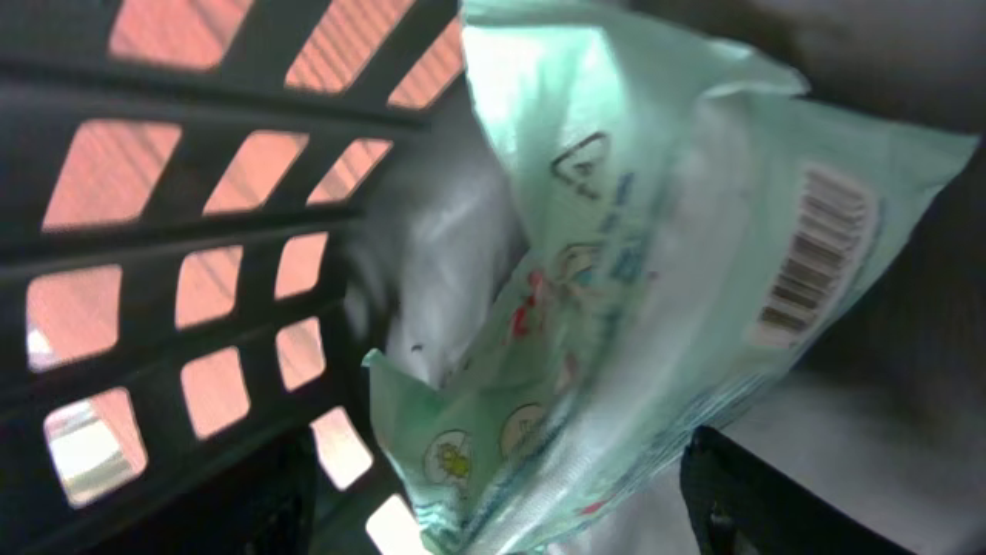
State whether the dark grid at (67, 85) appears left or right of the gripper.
left

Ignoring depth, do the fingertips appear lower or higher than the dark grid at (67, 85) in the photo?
Lower.

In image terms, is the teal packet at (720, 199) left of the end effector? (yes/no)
No.

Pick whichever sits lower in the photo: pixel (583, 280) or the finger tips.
The finger tips.

